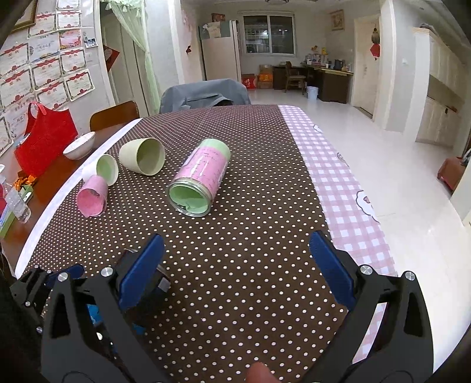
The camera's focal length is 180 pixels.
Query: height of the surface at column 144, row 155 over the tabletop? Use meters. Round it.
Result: 0.04
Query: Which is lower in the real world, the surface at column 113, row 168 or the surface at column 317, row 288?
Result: surface at column 317, row 288
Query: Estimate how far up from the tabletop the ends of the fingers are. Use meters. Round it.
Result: 0.10
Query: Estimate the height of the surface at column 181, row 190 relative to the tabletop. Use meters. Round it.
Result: 0.04
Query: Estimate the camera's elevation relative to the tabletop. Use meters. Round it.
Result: 0.21
